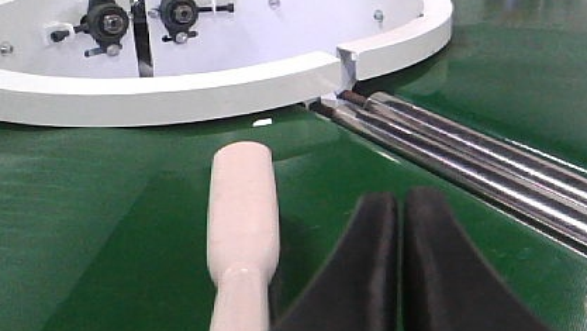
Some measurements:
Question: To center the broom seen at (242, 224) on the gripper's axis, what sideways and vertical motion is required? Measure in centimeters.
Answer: 8.0 left, 14.0 down

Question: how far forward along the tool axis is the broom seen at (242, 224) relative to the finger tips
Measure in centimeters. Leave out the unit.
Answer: 21.5

